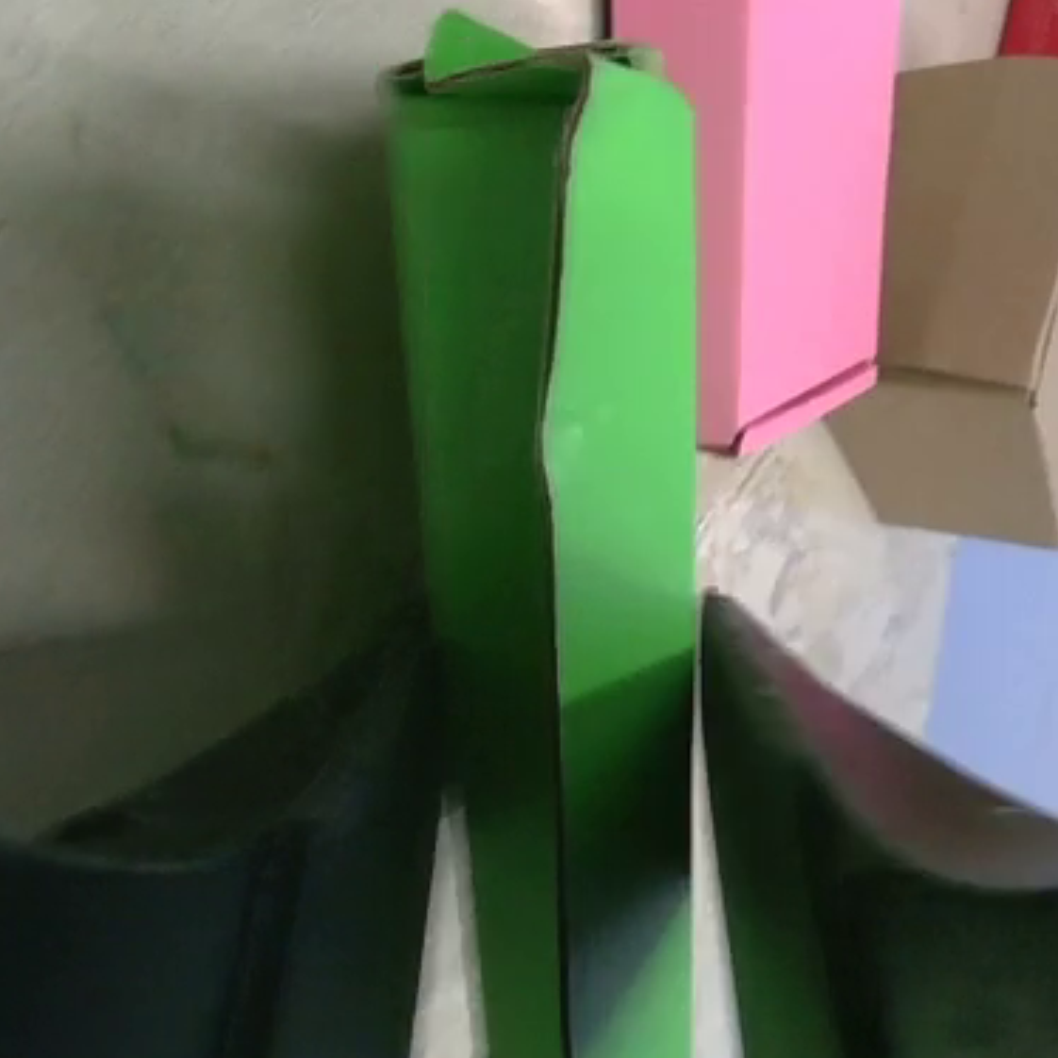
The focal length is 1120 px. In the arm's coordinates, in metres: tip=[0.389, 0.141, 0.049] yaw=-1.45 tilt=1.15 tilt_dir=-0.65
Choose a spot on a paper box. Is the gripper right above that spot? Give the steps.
Paper box: pixel (538, 162)
Going straight down, the gripper lands at: (374, 581)
Gap right in the image: about -0.026 m (measured in the arm's xy plane; from this camera angle, the point appears right of the landing spot)
Gap up in the image: about 0.056 m
Image right, in the arm's axes = (cos(yaw), sin(yaw)) = (cos(-1.45), sin(-1.45)) = (0.121, -0.993)
Image up, in the arm's axes = (-sin(yaw), cos(yaw)) = (0.993, 0.121)
Move = gap right * image right + gap up * image up = -0.026 * (0.121, -0.993) + 0.056 * (0.993, 0.121) = (0.052, 0.033) m
Goal = tip + move = (0.389, 0.141) + (0.052, 0.033) = (0.441, 0.174) m
Distance to move = sqrt(0.052^2 + 0.033^2) = 0.062 m
Lined up (within 0.02 m)? 0.062 >= 0.02, so no
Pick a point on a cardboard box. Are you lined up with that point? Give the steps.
Cardboard box: pixel (971, 439)
Going straight down, the gripper lands at: (374, 581)
Gap right in the image: about 0.190 m
Gap up in the image: about 0.003 m
Image right, in the arm's axes = (cos(yaw), sin(yaw)) = (cos(-1.45), sin(-1.45)) = (0.121, -0.993)
Image up, in the arm's axes = (-sin(yaw), cos(yaw)) = (0.993, 0.121)
Move = gap right * image right + gap up * image up = 0.190 * (0.121, -0.993) + 0.003 * (0.993, 0.121) = (0.026, -0.188) m
Goal = tip + move = (0.389, 0.141) + (0.026, -0.188) = (0.415, -0.047) m
Distance to move = sqrt(0.026^2 + (-0.188)^2) = 0.190 m
Lined up (within 0.02 m)? 0.190 >= 0.02, so no
